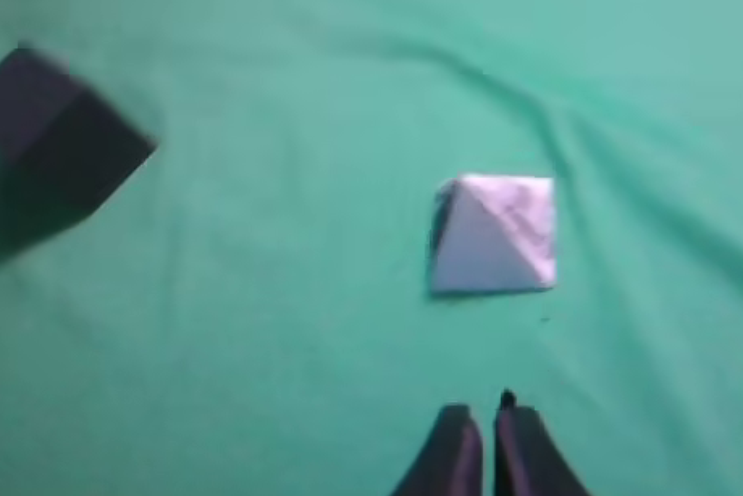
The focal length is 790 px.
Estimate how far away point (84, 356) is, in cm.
39.1
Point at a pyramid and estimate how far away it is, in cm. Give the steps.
Pixel: (495, 222)
Endpoints: (435, 234), (553, 234)
Size in pixels = 553 - 435 = 118 px
Real size ~ 5.6 cm
Distance = focal length * real size / size in pixels = 790 * 5.6 / 118 = 37.5 cm
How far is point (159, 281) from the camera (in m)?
0.405
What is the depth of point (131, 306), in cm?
40.0
